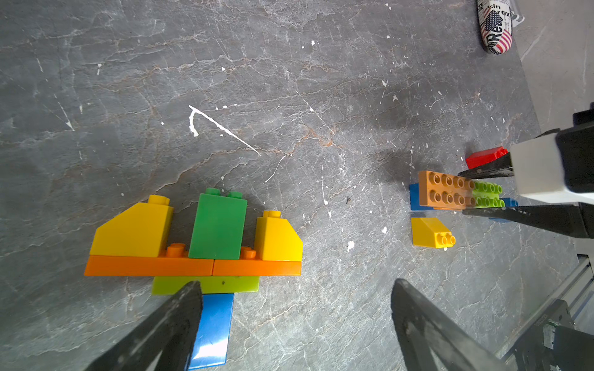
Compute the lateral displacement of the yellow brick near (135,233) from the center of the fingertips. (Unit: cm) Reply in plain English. The TCP must translate sideways to align with the yellow brick near (135,233), by 9.1 cm left.
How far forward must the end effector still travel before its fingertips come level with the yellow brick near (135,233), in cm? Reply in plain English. In the gripper's forward direction, the gap from the tips to the yellow brick near (135,233) measures 2.9 cm.
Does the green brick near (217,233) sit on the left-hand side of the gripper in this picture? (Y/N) Y
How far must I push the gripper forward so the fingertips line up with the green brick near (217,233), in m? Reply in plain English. The axial distance from the jaws to the green brick near (217,233) is 0.043 m.
